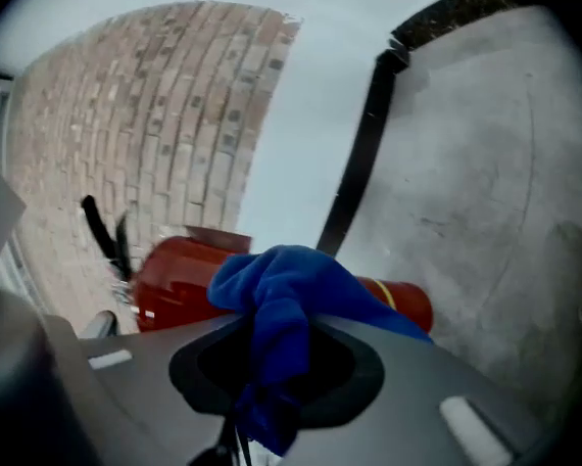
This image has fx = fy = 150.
The estimated depth of the spot at pixel (x=264, y=223) from the camera is 45.0cm.
Along the camera's viewing axis, the spot at pixel (x=405, y=123) is 29.9cm out.
As the crow flies, the spot at pixel (x=267, y=314) to the cloth at (x=282, y=295) is 1.5cm.
The segment joining the spot at pixel (x=353, y=258) and the spot at pixel (x=417, y=175) has a length of 26.6cm.
